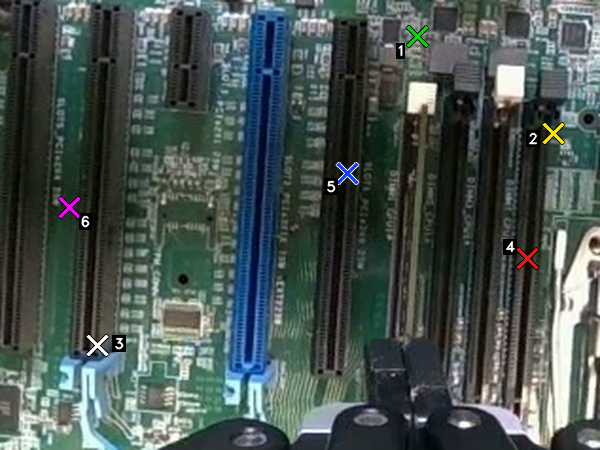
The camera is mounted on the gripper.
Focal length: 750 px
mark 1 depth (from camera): 188 mm.
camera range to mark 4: 188 mm.
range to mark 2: 188 mm.
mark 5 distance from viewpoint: 186 mm.
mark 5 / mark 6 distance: 73 mm.
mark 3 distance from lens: 192 mm.
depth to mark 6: 198 mm.
